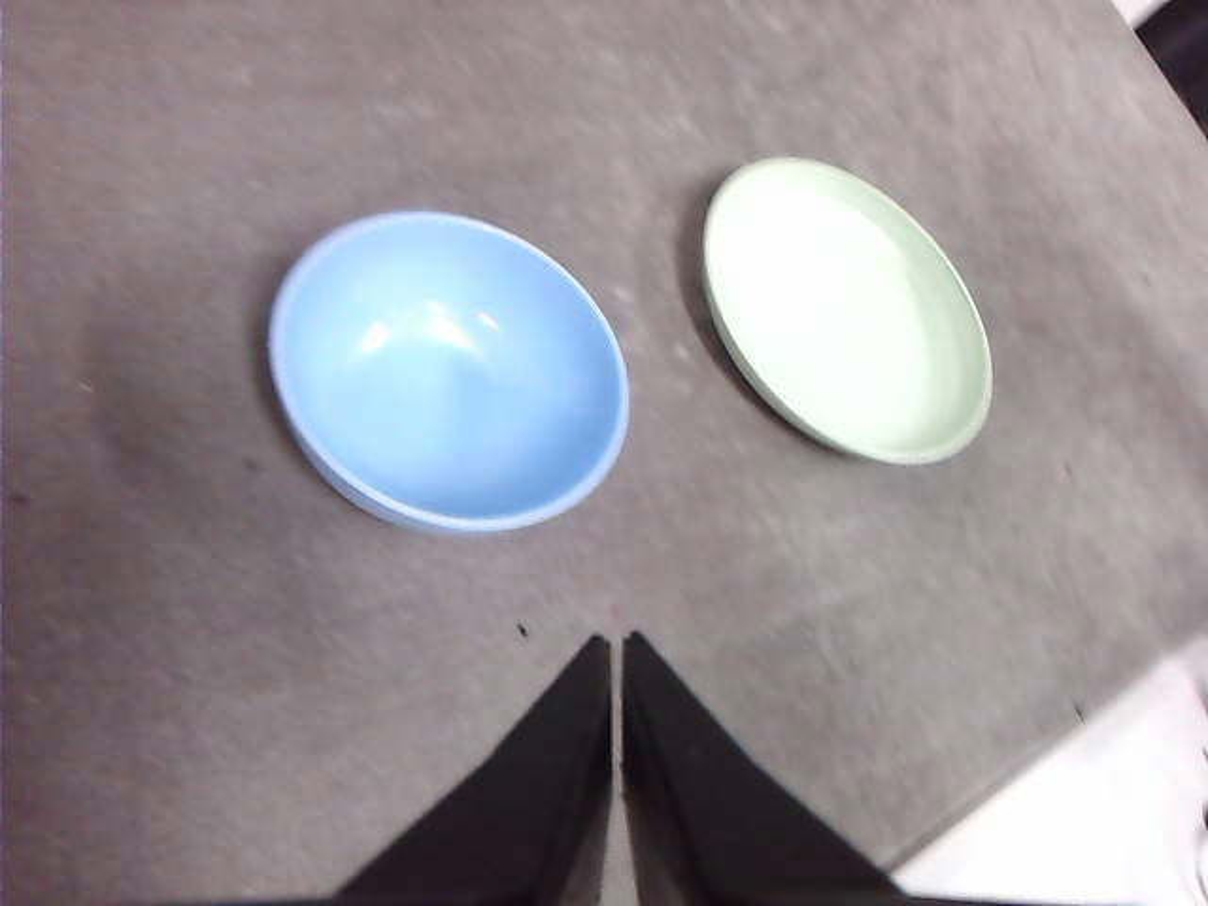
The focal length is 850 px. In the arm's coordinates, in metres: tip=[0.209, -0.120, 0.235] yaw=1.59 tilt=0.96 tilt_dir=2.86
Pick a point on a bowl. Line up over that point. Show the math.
Bowl: at (450, 369)
Going straight down, the gripper lands at: (374, 845)
Offset right in the picture ≈ 0.002 m
Offset up in the picture ≈ 0.187 m
Picture right, in the arm's axes = (cos(yaw), sin(yaw)) = (cos(1.59), sin(1.59)) = (-0.019, 1.000)
Picture up, in the arm's axes = (-sin(yaw), cos(yaw)) = (-1.000, -0.019)
Move = offset right · picture right + offset up · picture up = 0.002 · (-0.019, 1.000) + 0.187 · (-1.000, -0.019) = (-0.187, -0.002) m
Goal = tip + move = (0.209, -0.120) + (-0.187, -0.002) = (0.022, -0.122) m
Distance to move = √((-0.187)² + (-0.002)²) = 0.187 m
Lined up before moving (within 0.02 m)? 0.187 ≥ 0.02, so no
